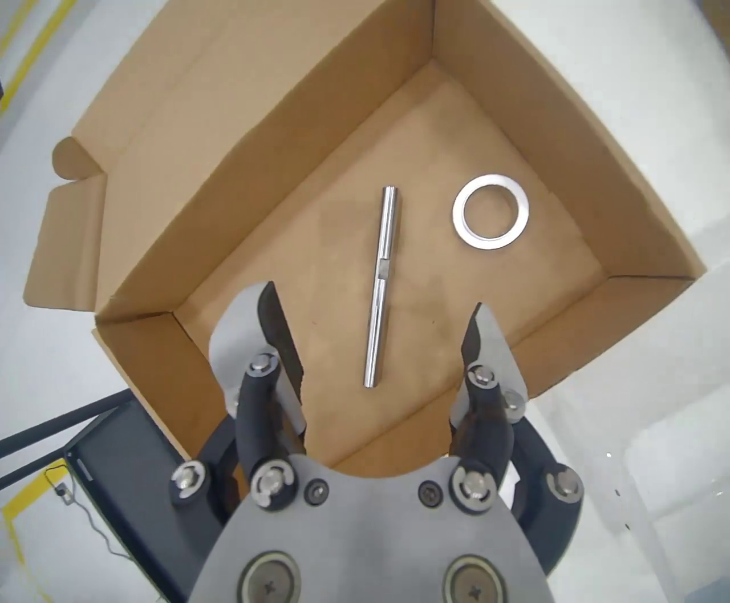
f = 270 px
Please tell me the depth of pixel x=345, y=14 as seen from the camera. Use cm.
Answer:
14.2 cm.
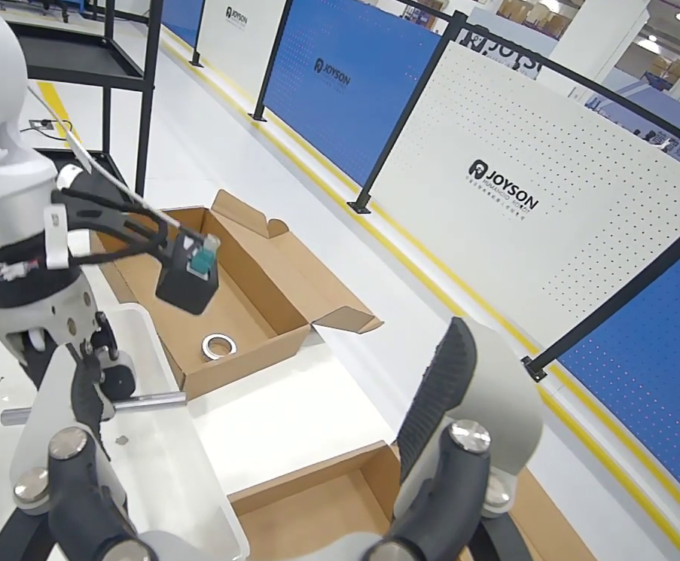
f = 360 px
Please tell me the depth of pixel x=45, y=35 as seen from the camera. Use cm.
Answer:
76.5 cm.
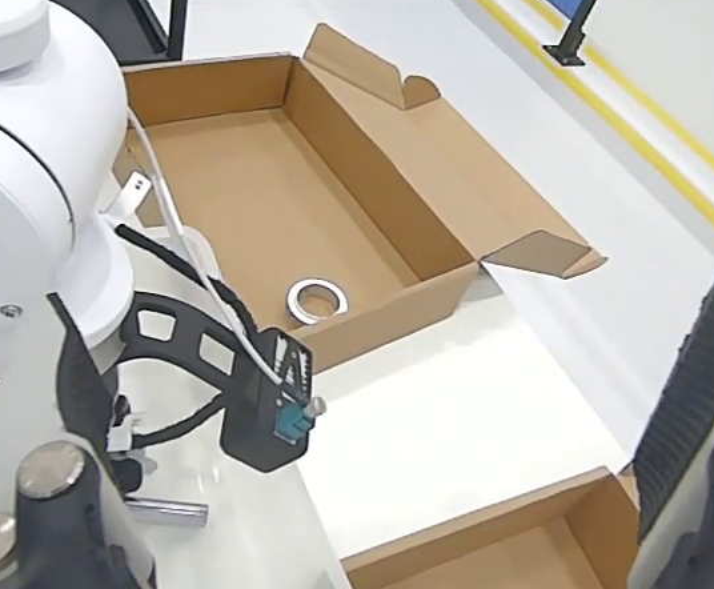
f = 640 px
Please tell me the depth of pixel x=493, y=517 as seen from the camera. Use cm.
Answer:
38.5 cm.
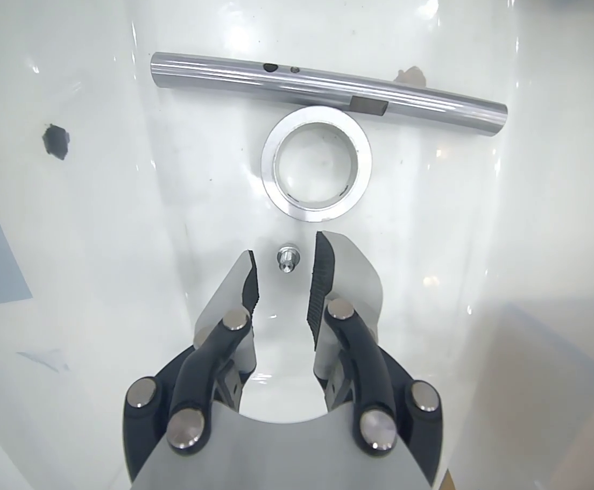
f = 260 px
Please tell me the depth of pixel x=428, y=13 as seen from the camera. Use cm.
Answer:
11.0 cm.
